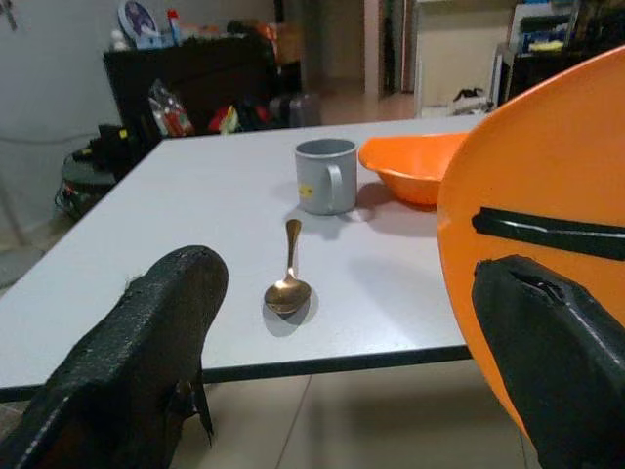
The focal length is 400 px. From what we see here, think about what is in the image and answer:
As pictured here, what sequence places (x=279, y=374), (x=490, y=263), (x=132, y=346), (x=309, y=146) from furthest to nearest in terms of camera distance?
(x=309, y=146) → (x=279, y=374) → (x=490, y=263) → (x=132, y=346)

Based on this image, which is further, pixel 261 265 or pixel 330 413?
pixel 330 413

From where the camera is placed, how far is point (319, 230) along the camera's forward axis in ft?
1.537

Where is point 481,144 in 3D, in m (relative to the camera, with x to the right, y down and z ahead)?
(0.097, -0.053, 0.226)

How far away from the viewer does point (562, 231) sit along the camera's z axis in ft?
0.660

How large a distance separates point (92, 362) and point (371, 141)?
54.5 cm

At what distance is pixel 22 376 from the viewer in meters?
0.306

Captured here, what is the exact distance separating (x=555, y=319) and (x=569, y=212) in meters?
0.167

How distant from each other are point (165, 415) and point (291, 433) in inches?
38.63

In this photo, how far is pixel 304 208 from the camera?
1.665 ft

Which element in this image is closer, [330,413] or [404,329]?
[404,329]

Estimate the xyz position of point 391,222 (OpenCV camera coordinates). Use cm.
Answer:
(9.4, -1.7, 47.4)

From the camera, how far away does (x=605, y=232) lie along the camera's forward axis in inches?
7.62

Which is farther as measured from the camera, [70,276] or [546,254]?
[70,276]

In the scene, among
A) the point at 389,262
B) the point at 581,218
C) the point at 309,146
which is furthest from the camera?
the point at 309,146

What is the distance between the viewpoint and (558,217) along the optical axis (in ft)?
0.688

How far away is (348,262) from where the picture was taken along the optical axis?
408 mm

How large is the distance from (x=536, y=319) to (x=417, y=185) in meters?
0.401

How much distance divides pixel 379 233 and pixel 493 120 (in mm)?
243

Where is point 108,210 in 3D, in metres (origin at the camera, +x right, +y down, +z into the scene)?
(-0.285, -0.037, 0.565)

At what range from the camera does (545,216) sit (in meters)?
0.214

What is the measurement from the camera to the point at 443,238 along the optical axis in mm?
244

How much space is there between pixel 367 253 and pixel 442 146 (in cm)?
24.8
